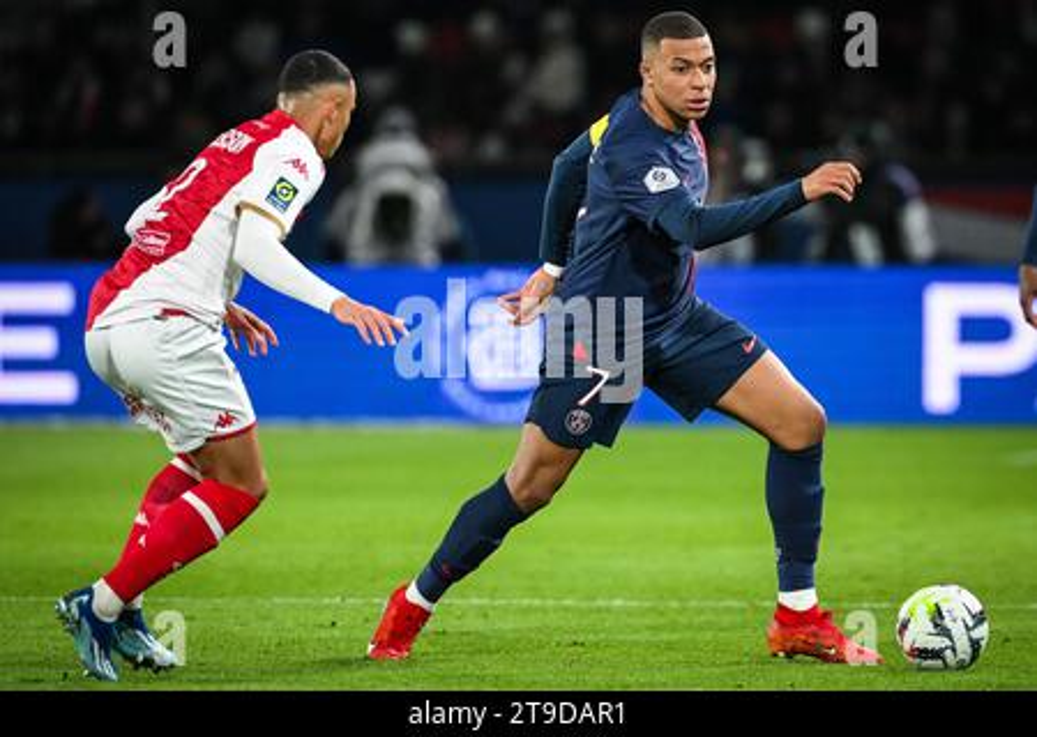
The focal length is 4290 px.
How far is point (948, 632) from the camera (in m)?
14.906
